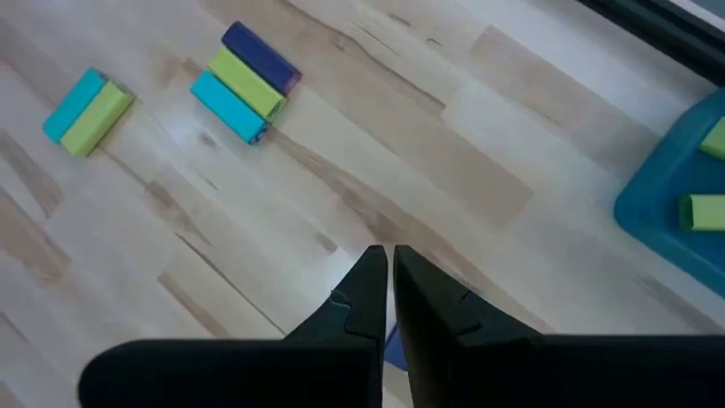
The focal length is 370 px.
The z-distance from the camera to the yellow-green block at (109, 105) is 33.7 centimeters.
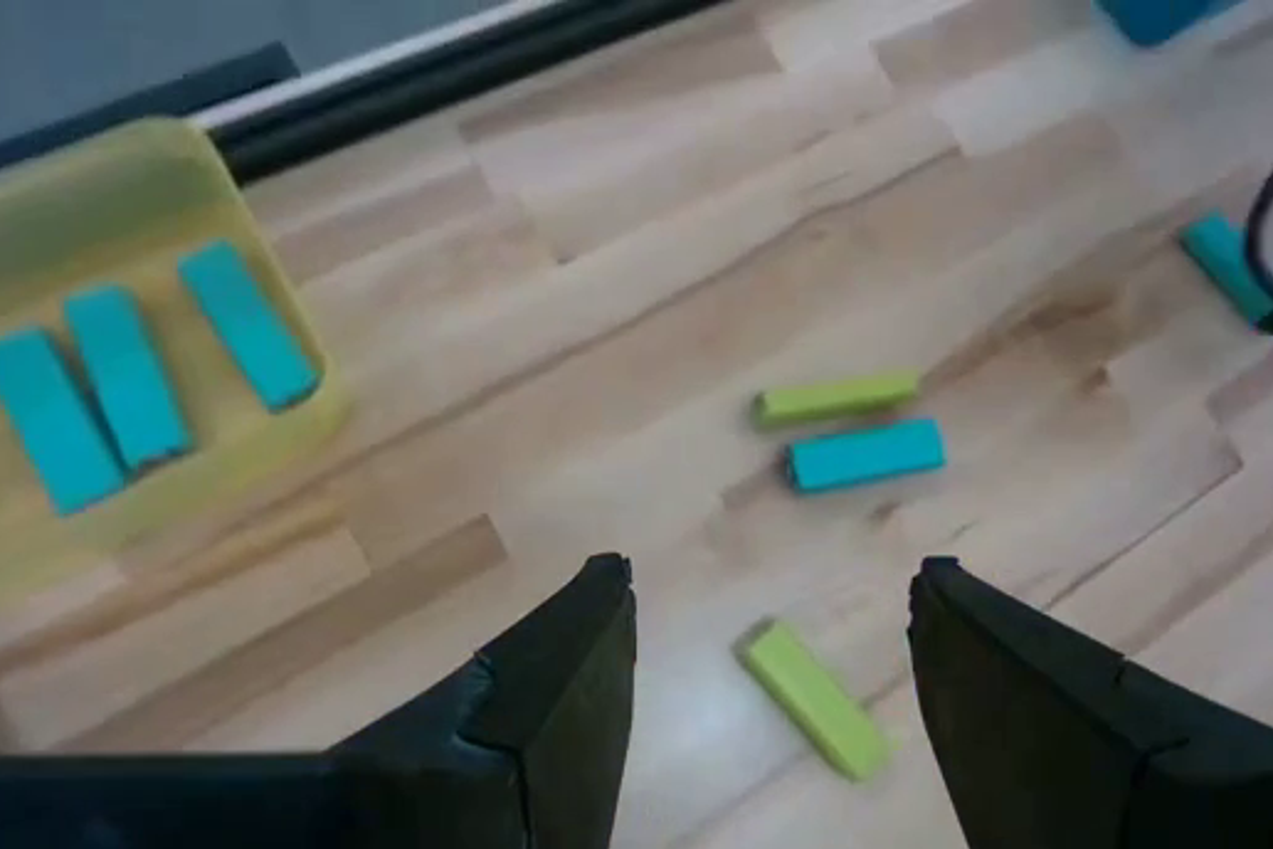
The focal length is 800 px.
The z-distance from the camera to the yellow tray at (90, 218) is 31.4 centimeters.
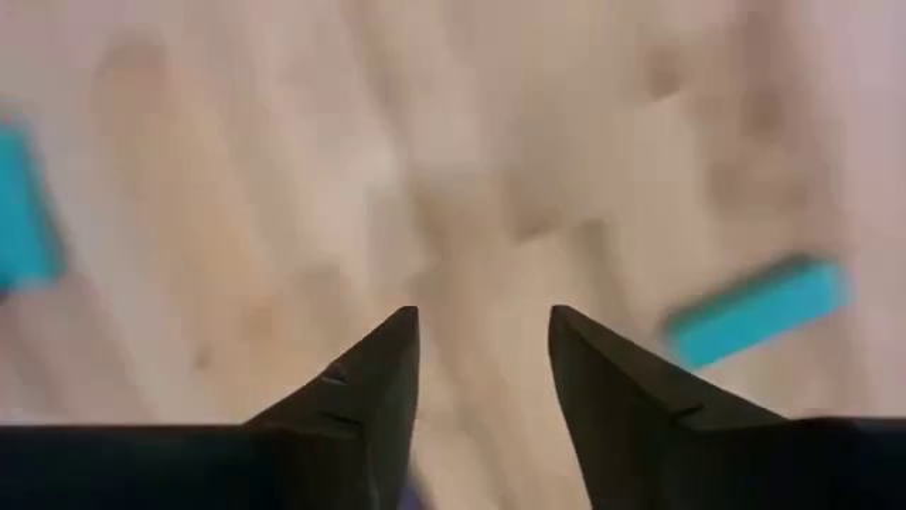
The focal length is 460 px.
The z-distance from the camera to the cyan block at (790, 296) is 20.9 centimeters.
